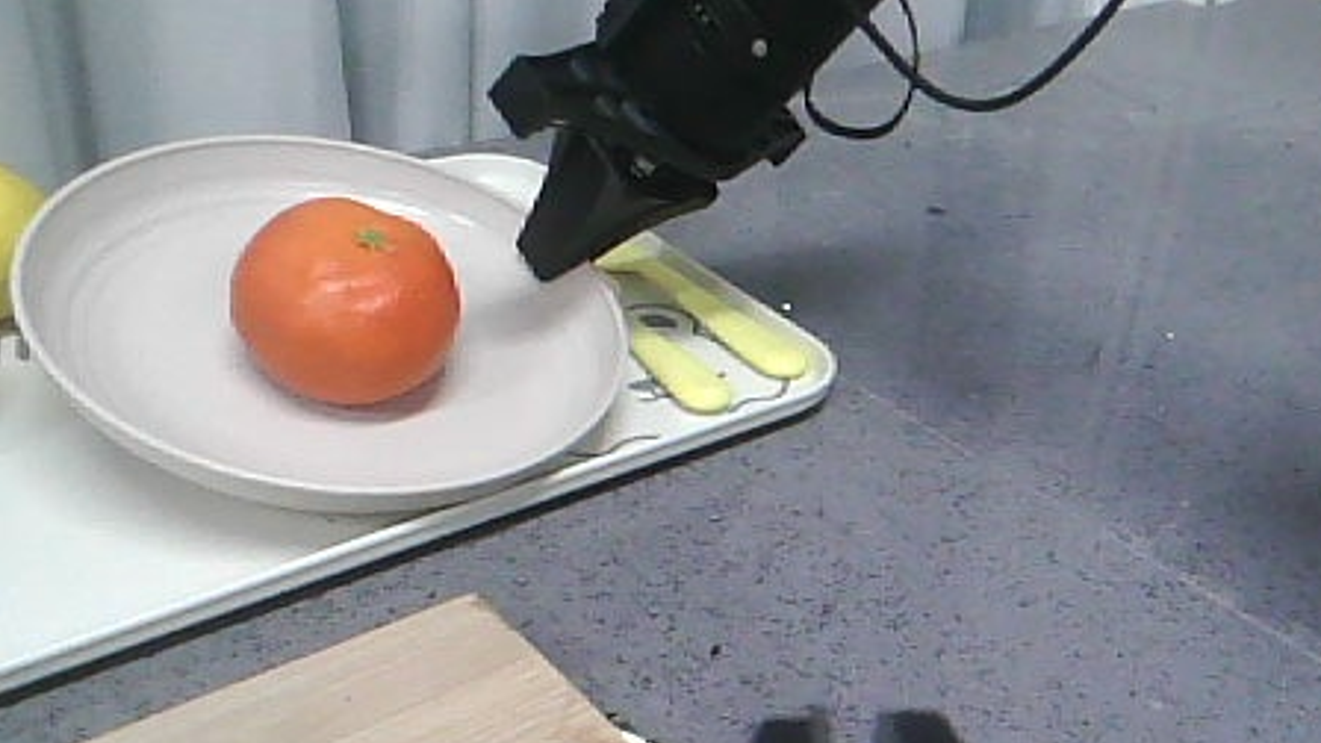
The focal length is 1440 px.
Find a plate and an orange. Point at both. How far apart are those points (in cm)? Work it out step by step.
Plate: pixel (122, 260), depth ≈ 51.2 cm
Orange: pixel (346, 290), depth ≈ 47.6 cm
Gap in the image plane ≈ 9.2 cm
Depth gap = 51.2 − 47.6 = 3.6 cm
Distance = √(gap in the image plane² + depth gap²) = √(9.2² + 3.6²) = 9.9 cm
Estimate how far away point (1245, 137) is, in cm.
91.6
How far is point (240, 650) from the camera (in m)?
0.421
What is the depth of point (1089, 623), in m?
0.476
